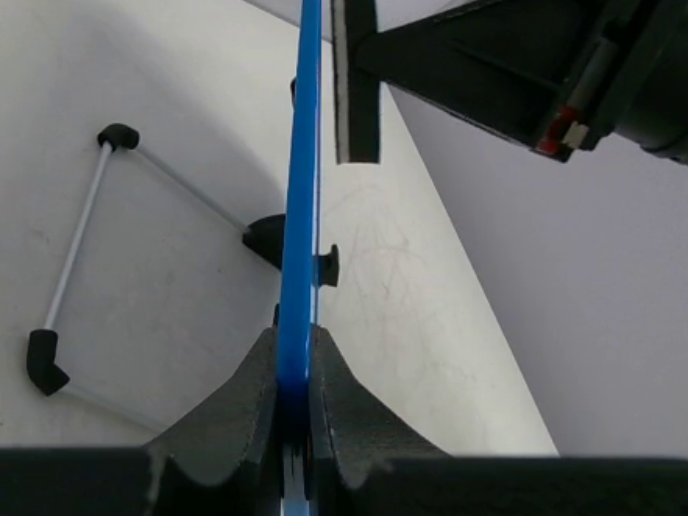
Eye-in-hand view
Query: Can you tell if point (242, 356) is more than 20 cm away from the camera? (yes/no)
Result: Yes.
Query: Which is farther away in this picture, point (333, 11) or point (543, 513)?
Result: Point (333, 11).
Query: Depth check: which is nearer the camera, point (684, 148) or point (637, 175)?
Result: Point (684, 148).
Query: What is the depth value of point (495, 175)?
Result: 84.1 cm.
Query: I want to know how far point (617, 427) is from the camera.
Result: 79.8 cm.
Query: distance point (543, 513) and point (495, 175)
Result: 84.1 cm.
